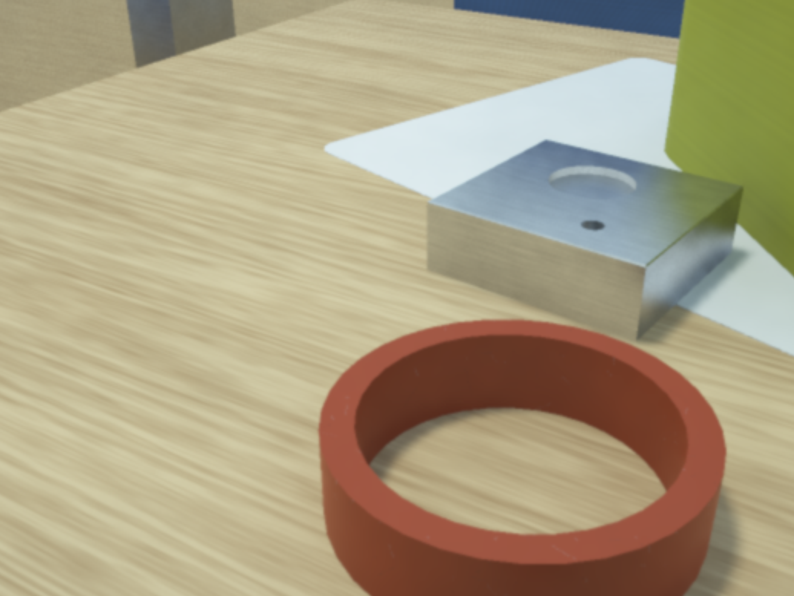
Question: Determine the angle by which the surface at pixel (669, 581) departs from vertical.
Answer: 0°

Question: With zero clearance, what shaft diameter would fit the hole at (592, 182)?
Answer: 3.1 cm

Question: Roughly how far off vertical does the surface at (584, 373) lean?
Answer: 0°

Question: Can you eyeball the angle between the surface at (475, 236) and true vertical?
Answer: 0°

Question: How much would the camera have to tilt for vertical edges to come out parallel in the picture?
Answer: 29°

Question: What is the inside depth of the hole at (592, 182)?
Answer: 0.3 cm

